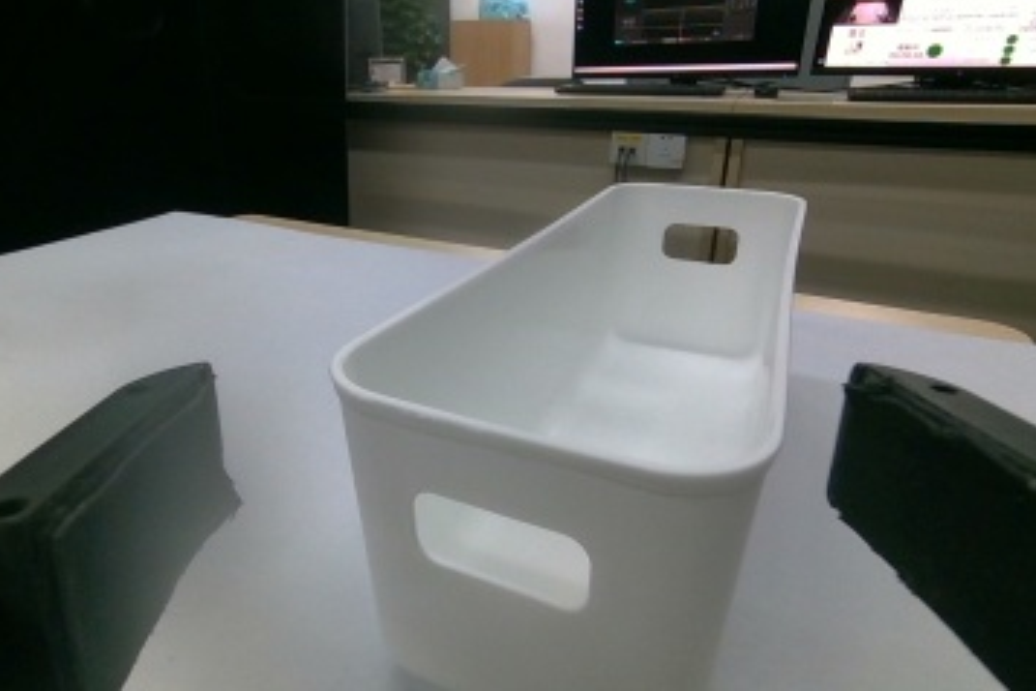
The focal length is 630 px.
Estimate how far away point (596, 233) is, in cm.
32.3
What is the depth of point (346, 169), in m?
1.507
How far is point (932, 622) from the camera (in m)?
0.198
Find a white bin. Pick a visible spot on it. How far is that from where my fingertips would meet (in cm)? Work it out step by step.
Where the fingertips would meet: at (516, 378), depth: about 11.2 cm
White bin: at (564, 396), depth: about 31.9 cm
Ahead = object depth - fingertip depth = 31.9 - 11.2 = 20.7 cm
Right of the fingertips: about 4.1 cm
Down from the fingertips: about 2.1 cm
Total distance = sqrt(ahead^2 + right^2 + down^2) = sqrt(20.7^2 + 4.1^2 + 2.1^2) = 21.2 cm
